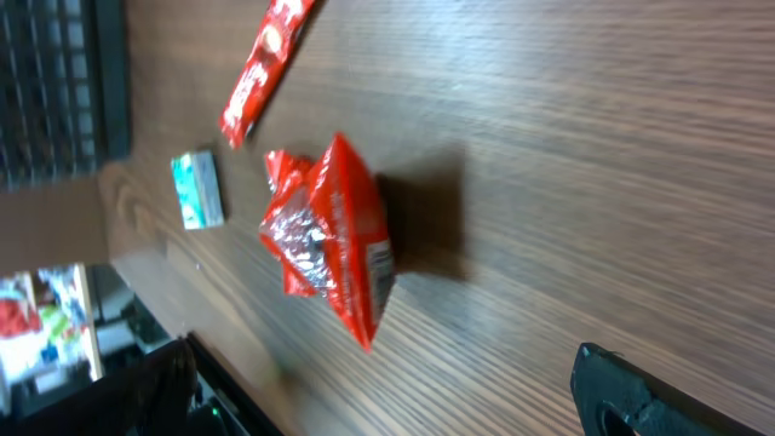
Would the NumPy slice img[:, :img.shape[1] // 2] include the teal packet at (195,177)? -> yes
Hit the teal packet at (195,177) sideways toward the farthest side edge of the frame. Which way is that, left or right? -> right
